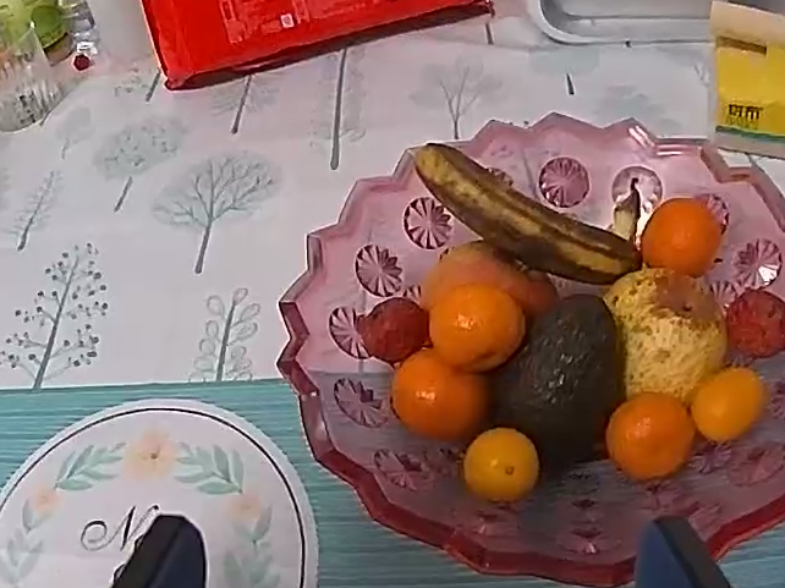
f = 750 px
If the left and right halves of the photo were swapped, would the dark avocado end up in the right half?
no
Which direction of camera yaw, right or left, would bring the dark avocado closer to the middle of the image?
right
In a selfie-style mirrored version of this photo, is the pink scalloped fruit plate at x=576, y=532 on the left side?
yes
